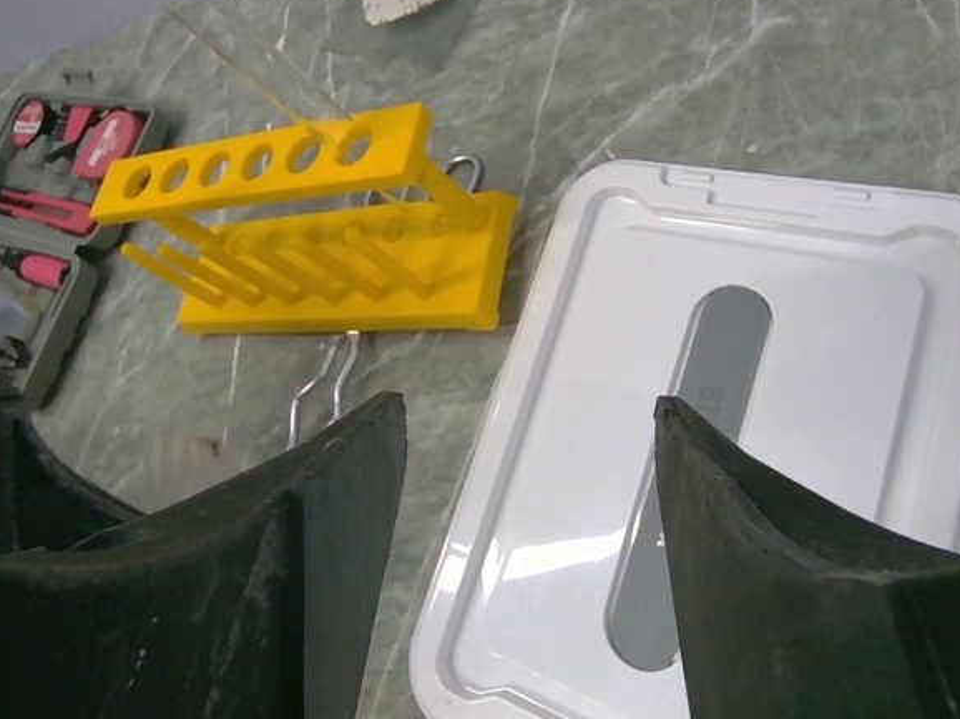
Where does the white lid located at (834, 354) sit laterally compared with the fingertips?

Right: 12.5 centimetres

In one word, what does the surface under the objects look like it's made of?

Marble

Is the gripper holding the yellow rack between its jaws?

No, it isn't.

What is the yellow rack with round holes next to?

The yellow rack is next to a white plastic lid or tray with a grey strip in the middle.

